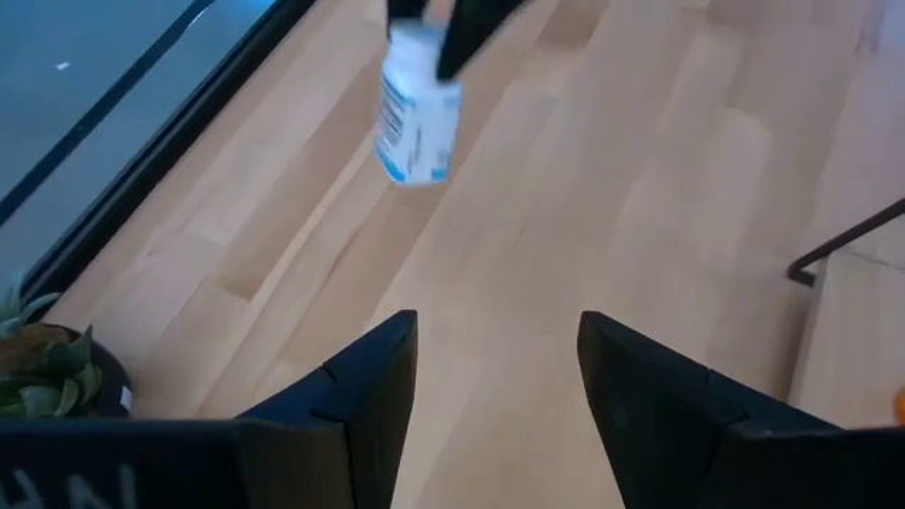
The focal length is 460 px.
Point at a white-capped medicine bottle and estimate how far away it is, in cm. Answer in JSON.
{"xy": [419, 99], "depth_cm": 25.0}
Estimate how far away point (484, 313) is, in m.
0.357
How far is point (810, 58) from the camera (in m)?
0.439
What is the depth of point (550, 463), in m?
0.314
